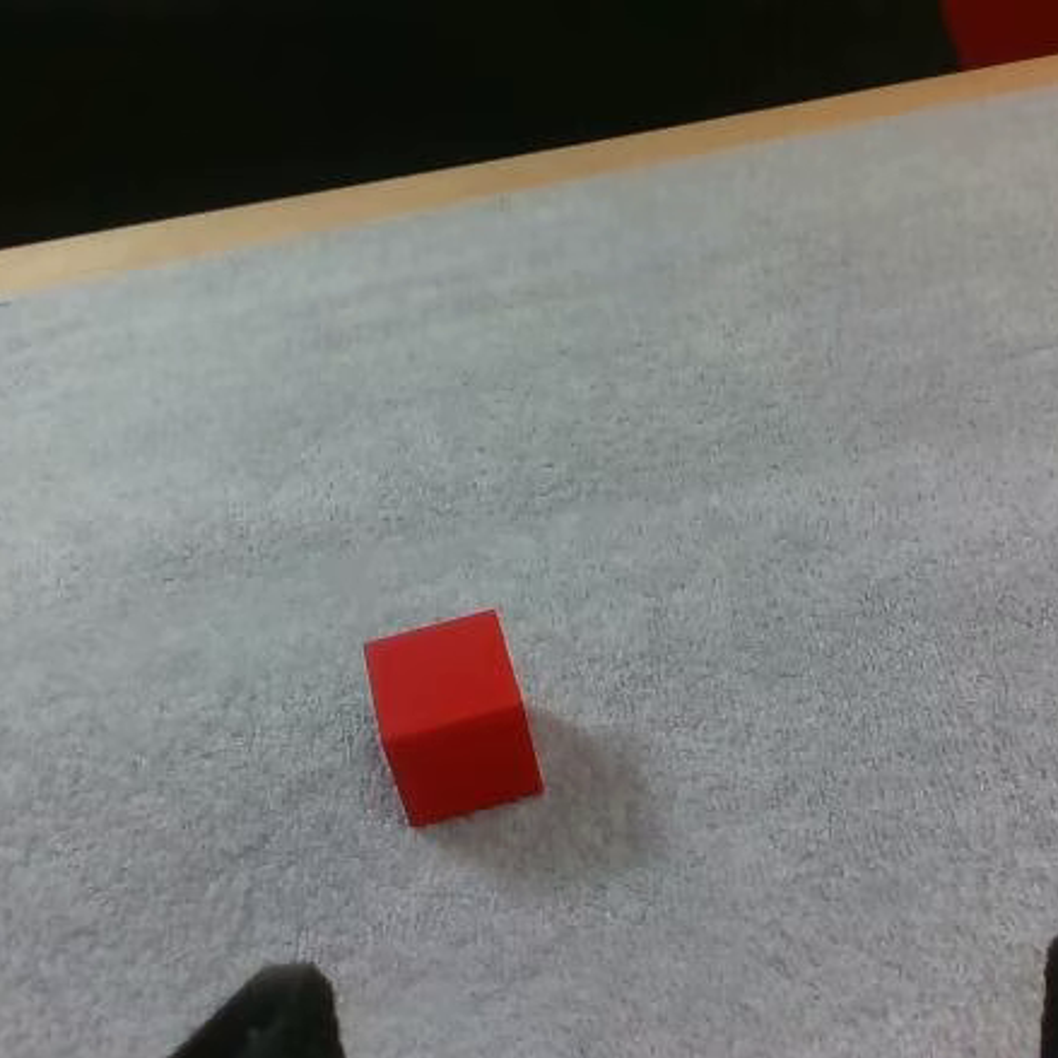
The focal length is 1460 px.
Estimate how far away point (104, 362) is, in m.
0.594
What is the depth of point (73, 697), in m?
0.454
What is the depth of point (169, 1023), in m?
0.365
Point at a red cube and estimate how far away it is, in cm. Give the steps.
Position in the image: (442, 680)
Opposite edges: (426, 626), (475, 808)
Span in pixels = √((475 − 426)² + (808 − 626)²) = 188 px
Actual span ≈ 5.1 cm
Distance = focal length × actual span / span in pixels = 1460 × 5.1 / 188 = 39.6 cm
